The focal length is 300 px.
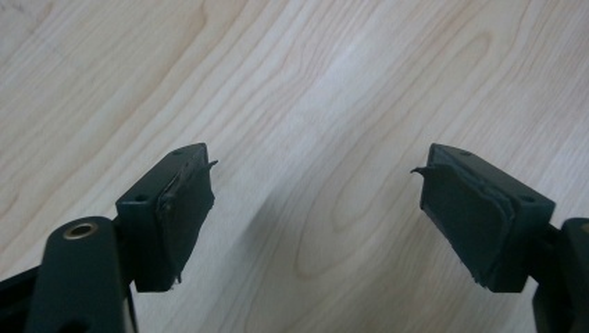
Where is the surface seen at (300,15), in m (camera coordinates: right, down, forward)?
(0.003, -0.077, 0.154)

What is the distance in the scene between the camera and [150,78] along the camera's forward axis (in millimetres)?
157

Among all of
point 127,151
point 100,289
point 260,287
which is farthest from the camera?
point 127,151

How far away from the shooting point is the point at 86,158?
0.484 ft

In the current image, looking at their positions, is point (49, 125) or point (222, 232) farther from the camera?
point (49, 125)

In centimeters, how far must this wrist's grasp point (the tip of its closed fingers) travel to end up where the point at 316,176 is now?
1.5

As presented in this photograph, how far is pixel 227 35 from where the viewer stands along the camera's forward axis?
0.158m

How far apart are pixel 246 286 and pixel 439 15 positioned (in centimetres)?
14.9

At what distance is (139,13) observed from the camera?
174mm

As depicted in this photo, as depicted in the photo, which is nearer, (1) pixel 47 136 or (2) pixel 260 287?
(2) pixel 260 287

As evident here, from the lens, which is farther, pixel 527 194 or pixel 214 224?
pixel 214 224

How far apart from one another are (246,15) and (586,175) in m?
0.166

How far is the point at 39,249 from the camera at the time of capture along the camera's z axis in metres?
0.137

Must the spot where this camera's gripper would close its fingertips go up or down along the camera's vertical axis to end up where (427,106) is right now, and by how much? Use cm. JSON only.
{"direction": "up", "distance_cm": 2.8}

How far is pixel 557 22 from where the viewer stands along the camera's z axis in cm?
13.2

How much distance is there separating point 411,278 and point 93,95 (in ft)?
0.581

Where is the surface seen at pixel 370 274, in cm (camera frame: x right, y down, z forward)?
(2.8, 4.0, 11.2)

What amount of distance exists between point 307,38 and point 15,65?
172 mm

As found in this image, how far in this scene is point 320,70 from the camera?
142 millimetres

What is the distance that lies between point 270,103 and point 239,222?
56 millimetres

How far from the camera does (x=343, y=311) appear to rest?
110 mm

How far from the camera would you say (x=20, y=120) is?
162 millimetres

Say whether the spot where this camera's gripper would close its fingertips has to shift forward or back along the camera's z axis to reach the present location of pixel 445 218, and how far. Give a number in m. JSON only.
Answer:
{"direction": "back", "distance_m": 0.024}

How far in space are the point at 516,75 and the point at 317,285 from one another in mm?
121

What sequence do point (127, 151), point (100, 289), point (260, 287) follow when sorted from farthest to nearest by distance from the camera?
1. point (127, 151)
2. point (260, 287)
3. point (100, 289)

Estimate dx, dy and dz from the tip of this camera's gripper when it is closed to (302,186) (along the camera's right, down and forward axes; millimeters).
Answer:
(-7, 6, 15)

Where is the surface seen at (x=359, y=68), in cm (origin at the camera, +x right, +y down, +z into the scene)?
(3.0, -4.5, 13.9)
